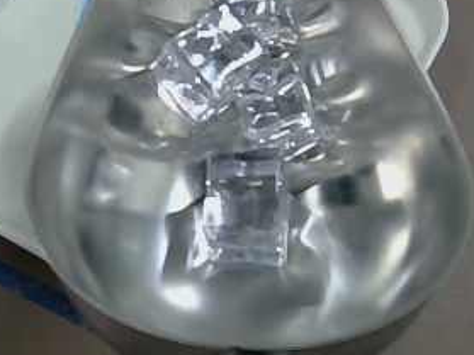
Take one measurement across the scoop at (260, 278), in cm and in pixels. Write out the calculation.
True size: about 8.4 cm
Edge pixels: (110, 343), (471, 188)
Apparent size = sqrt((471 - 110)^2 + (343 - 188)^2) = 393 px
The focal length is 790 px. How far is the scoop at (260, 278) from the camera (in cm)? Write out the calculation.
Depth = focal length * true size / apparent size = 790 * 8.4 / 393 = 16.9 cm
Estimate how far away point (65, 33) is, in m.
0.397
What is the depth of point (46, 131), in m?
0.176
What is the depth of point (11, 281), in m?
0.357
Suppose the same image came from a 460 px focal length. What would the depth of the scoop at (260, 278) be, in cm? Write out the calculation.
Depth = focal length * true size / apparent size = 460 * 8.4 / 393 = 9.8 cm
